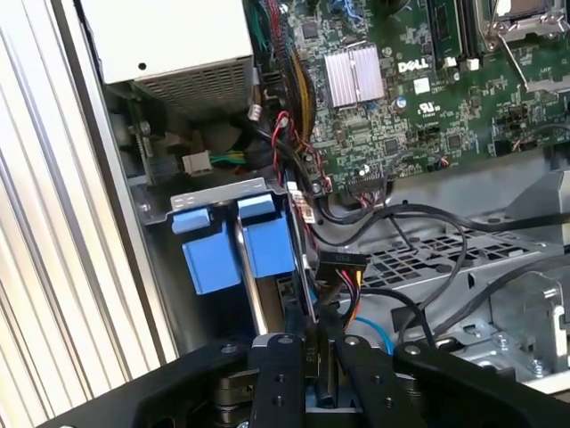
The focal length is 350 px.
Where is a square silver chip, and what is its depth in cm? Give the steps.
Location: (353, 69)
Edge pixels: (349, 49), (358, 102)
Apparent span = √((358 - 349)² + (102 - 49)²) = 54 px
Real span ≈ 4.2 cm
Distance from the camera = focal length × real span / apparent span = 350 × 4.2 / 54 = 27.2 cm
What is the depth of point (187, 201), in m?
0.162
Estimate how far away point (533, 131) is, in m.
0.315
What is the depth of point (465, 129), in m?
0.311
